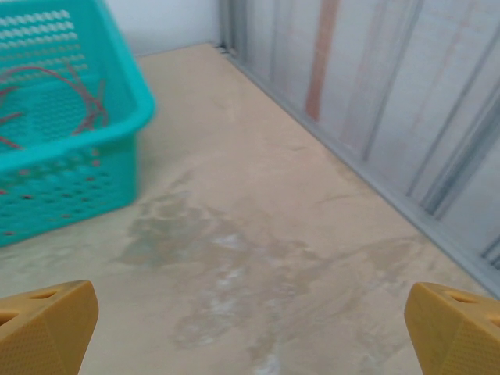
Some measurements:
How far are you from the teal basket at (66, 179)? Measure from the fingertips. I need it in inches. 7.3
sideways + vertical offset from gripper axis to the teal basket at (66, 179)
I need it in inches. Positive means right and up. -5.2, -0.9
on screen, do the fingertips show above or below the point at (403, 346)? above
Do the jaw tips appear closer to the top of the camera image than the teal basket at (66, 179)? no
